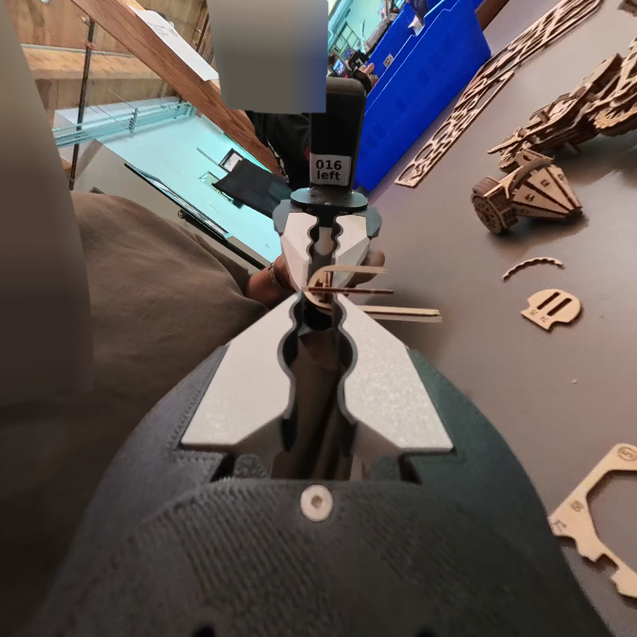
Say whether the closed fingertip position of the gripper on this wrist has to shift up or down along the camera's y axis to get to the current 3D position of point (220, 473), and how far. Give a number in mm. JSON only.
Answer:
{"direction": "down", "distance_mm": 49}

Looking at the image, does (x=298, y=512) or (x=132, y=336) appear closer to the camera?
(x=298, y=512)

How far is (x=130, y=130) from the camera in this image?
150.60 inches

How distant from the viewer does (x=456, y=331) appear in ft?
0.65

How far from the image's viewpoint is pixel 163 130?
4.40 meters

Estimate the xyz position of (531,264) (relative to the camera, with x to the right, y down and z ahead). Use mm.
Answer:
(141, -36, 177)

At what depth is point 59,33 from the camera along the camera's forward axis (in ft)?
9.15

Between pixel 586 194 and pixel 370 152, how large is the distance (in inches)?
16.41

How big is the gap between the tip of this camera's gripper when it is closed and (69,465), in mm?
194

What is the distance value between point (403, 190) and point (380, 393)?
429mm

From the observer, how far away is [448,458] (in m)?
0.06

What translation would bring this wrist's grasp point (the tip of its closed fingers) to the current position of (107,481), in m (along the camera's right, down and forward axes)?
(-0.045, 0.049, -0.096)

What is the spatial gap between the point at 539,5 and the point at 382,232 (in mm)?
386

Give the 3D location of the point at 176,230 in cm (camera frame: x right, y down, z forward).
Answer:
(-18.1, -11.2, 33.9)

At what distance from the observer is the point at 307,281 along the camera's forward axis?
6.67 inches

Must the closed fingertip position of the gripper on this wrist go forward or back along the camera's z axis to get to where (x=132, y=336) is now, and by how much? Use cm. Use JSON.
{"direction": "forward", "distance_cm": 7.8}

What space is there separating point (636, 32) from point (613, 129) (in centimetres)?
16.0

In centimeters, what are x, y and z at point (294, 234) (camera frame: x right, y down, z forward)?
(-1.8, -6.4, 20.1)

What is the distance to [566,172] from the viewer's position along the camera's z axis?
19.4 centimetres

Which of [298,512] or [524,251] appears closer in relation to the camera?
[298,512]

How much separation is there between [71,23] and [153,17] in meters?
2.61

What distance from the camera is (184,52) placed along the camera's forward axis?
151.2cm

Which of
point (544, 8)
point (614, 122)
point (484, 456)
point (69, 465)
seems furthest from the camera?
point (544, 8)

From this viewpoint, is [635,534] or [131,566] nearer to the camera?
[131,566]

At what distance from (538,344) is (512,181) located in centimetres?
11.2

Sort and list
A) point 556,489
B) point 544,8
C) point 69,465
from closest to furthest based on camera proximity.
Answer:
point 556,489 → point 69,465 → point 544,8

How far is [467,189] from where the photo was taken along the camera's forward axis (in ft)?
0.93
